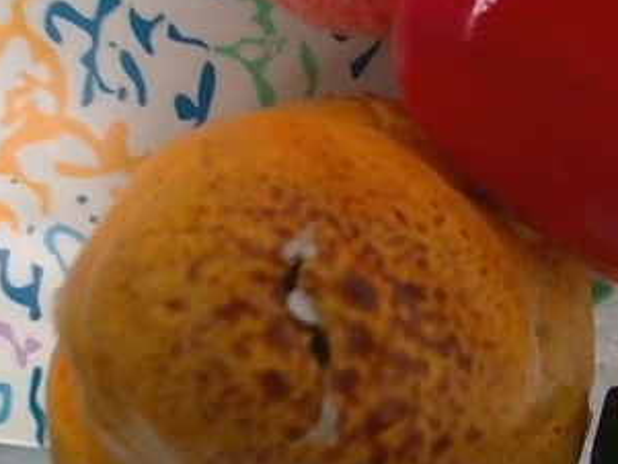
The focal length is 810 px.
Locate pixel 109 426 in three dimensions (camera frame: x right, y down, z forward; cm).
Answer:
(-2.0, 1.9, 8.1)

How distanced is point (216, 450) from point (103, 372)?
13 mm

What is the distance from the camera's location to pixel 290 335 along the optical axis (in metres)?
0.07

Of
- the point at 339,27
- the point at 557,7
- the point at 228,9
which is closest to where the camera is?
the point at 557,7

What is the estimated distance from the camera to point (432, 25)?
72 mm

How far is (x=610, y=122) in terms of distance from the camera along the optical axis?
68 millimetres

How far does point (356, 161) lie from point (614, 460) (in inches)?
1.82

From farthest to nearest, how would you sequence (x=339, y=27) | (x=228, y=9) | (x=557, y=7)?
(x=228, y=9) > (x=339, y=27) > (x=557, y=7)

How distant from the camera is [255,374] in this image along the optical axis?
0.239 feet

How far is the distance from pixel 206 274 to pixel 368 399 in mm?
18

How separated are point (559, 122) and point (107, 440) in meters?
0.06

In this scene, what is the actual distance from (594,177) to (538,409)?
28 millimetres

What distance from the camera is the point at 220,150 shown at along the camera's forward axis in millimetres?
79

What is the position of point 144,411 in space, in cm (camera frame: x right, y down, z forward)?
(-1.5, 1.6, 7.6)

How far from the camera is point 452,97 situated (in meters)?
0.07

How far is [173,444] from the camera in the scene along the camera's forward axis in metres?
0.08

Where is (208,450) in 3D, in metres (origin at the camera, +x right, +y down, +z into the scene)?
(-0.009, 0.020, 0.075)

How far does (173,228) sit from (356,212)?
1.7cm

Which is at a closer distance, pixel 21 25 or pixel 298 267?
pixel 298 267

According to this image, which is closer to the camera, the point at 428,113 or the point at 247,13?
the point at 428,113

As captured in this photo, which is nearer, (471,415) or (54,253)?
(471,415)

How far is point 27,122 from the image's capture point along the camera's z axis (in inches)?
4.84

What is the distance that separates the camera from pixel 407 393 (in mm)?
75
